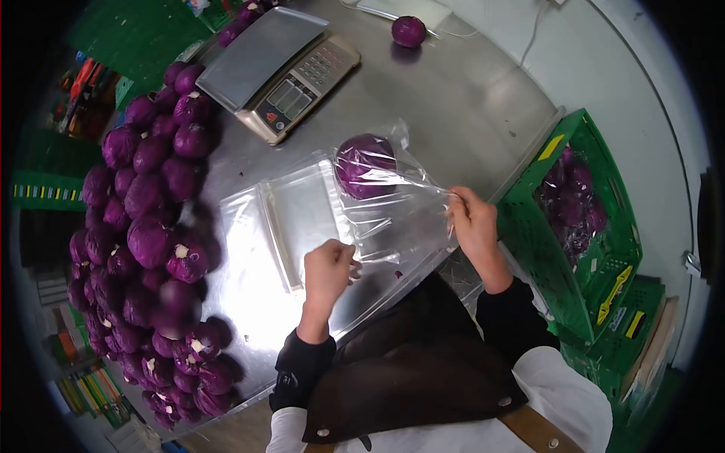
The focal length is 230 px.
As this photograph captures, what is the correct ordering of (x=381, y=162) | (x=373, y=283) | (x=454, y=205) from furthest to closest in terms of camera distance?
1. (x=373, y=283)
2. (x=381, y=162)
3. (x=454, y=205)

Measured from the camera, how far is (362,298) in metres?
0.522

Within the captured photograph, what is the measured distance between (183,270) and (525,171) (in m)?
0.907

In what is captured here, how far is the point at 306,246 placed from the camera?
1.703 ft

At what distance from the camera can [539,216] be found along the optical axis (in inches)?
15.63

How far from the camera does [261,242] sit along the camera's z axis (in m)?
0.530

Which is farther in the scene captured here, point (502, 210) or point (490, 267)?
point (502, 210)

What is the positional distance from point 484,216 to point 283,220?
0.417m

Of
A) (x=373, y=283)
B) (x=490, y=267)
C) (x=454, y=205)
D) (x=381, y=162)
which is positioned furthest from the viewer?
(x=373, y=283)

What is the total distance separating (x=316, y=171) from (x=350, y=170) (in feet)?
0.517

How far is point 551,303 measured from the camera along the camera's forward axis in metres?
0.616

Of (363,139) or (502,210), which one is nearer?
(363,139)

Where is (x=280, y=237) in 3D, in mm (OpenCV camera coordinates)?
(-191, 24, 512)

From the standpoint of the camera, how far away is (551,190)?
51.3 centimetres

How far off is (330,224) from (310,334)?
26.8 centimetres

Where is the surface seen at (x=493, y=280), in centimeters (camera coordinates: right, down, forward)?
(19.9, 8.1, 30.6)

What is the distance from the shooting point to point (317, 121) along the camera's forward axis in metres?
0.541

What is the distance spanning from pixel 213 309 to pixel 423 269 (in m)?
0.618

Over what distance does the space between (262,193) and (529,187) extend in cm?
59.8

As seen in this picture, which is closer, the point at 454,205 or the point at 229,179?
the point at 454,205

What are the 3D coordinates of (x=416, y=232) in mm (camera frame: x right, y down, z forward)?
(133, 14, 571)

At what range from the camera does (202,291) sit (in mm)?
575

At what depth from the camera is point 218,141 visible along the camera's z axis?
0.555 m
